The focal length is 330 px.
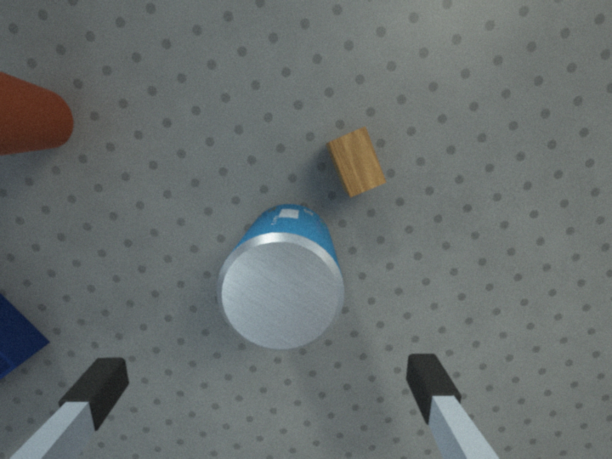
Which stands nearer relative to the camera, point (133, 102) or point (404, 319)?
point (133, 102)

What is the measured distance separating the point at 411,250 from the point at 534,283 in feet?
0.389

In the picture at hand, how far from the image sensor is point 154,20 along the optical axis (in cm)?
25.3

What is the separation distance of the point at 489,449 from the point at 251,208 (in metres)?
0.238

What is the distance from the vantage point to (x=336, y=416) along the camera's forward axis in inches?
13.25

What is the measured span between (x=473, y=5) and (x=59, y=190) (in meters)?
0.366

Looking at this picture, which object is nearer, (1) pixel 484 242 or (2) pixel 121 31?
(2) pixel 121 31

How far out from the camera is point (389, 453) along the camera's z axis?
13.66 inches

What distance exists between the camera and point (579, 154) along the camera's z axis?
0.275 meters

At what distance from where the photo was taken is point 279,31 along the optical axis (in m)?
0.255

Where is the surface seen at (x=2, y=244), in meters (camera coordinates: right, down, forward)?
(-0.272, 0.013, 0.295)

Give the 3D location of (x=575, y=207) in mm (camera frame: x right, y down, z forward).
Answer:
(234, -19, 286)

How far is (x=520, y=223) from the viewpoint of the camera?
28.9 centimetres

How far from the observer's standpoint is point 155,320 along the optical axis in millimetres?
312

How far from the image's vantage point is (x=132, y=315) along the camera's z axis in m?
0.311

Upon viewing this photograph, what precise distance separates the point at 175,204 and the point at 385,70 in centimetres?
20.6

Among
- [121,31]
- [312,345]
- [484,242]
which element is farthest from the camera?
[312,345]

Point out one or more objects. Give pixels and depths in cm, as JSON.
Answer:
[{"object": "can", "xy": [282, 280], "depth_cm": 18.5}, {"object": "block", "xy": [355, 161], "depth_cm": 23.6}]
